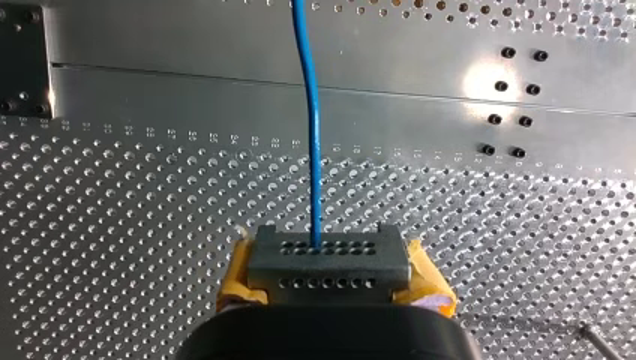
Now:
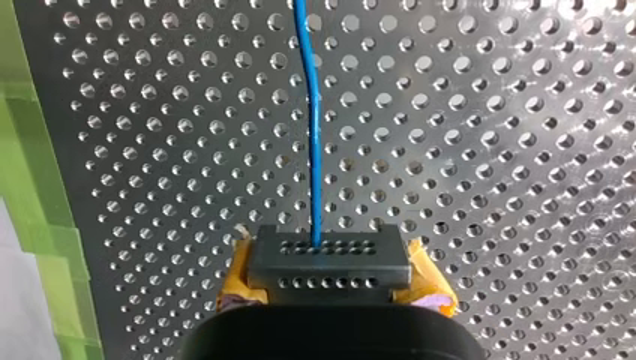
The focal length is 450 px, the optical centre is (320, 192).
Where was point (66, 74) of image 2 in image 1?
out of view
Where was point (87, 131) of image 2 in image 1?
[8, 227]
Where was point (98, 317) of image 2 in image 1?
[0, 353]
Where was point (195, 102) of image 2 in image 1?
[80, 214]
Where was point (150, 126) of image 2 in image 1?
[50, 226]
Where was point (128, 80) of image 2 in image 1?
[38, 199]
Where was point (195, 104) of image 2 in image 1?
[80, 215]
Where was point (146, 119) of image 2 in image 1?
[47, 222]
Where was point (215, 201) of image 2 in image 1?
[89, 273]
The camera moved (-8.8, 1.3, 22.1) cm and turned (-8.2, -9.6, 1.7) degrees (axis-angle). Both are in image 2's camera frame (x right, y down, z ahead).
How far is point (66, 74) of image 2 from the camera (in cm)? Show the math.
Same point in image 1: out of view, so can't triangulate
Depth by eye ~ 27.6 cm
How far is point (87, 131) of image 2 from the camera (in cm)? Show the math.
Same point in image 1: (8, 227)
Lens distortion: small
Without the rotation = (8, 227) rotated by (8.2, 9.6, -1.7) degrees = (110, 169)
Parallax in y = 169 - 131 = 38 px
Pixels from centre = 169 - 192 = -23 px
Depth = (focal length * move down - pixels from centre * move ahead) / parallax = (450 * 1.3 - (-23) * 22.1) / 38 = (585 - (-508.3)) / 38 = 1093.3 / 38 = 28.8 cm
